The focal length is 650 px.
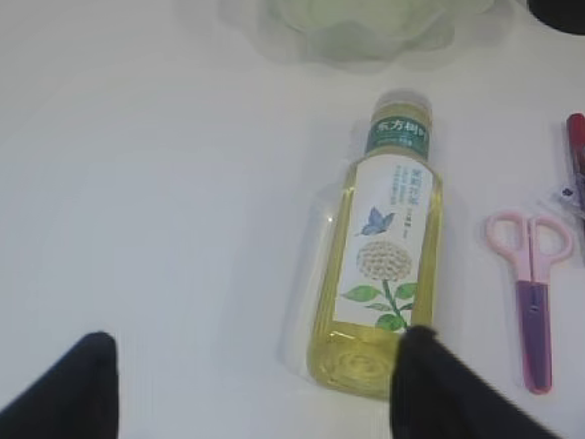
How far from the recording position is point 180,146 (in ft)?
1.567

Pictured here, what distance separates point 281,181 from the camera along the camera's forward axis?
0.461 meters

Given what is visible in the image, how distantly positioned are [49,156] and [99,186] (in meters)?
0.051

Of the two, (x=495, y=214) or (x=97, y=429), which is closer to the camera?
(x=97, y=429)

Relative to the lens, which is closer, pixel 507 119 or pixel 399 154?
pixel 399 154

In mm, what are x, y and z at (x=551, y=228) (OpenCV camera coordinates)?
(168, 5, 444)

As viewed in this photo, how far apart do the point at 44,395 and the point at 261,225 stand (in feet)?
1.137

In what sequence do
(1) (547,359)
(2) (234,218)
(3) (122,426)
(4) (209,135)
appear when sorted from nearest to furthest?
1. (3) (122,426)
2. (1) (547,359)
3. (2) (234,218)
4. (4) (209,135)

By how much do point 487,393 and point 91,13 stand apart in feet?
1.833

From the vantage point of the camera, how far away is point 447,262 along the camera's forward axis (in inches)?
16.73

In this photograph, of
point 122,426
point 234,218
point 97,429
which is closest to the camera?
point 97,429

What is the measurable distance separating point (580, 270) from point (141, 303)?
0.894 ft

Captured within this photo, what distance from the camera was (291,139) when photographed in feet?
1.594

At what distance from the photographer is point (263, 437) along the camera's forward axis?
0.352 metres

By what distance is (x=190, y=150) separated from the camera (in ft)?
1.559

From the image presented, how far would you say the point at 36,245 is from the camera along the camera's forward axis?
0.420 meters

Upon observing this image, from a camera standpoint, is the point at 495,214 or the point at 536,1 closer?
the point at 495,214

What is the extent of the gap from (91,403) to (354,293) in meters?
0.245

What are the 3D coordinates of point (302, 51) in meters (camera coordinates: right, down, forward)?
(0.008, -0.141, 0.549)

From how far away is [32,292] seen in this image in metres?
0.399

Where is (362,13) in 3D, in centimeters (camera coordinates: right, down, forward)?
(6.1, -18.0, 57.6)

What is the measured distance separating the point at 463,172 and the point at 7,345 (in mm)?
321

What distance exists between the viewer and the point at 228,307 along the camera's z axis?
39.8cm
